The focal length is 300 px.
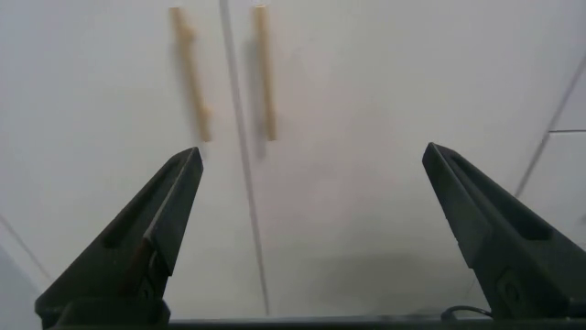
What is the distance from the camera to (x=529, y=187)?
0.431 m

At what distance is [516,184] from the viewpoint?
427 millimetres

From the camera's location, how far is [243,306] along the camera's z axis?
0.608 meters

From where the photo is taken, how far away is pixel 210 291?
0.571 meters

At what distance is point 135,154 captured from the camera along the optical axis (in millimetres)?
384

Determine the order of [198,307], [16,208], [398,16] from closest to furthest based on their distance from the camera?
[398,16] < [16,208] < [198,307]

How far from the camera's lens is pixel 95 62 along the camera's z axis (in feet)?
1.029

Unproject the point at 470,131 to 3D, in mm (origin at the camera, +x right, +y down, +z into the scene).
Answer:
(227, -46, 373)

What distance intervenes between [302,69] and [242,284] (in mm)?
421

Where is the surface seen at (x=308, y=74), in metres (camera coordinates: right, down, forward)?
(0.018, -0.102, 0.327)

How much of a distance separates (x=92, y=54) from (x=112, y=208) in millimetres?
229

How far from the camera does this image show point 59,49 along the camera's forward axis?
0.305 meters

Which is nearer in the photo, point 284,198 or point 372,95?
point 372,95

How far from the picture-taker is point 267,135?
1.160 feet

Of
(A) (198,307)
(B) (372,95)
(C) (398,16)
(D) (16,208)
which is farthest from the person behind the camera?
(A) (198,307)

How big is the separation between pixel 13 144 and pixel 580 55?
0.680 m

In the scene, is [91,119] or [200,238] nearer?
[91,119]

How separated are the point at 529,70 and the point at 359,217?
0.281 meters

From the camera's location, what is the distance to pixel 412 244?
49.8 cm

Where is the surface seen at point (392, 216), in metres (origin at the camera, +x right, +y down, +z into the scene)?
(0.156, 0.076, 0.458)

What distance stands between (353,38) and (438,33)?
0.088m

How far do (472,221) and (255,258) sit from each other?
0.460 m

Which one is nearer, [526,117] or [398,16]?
[398,16]
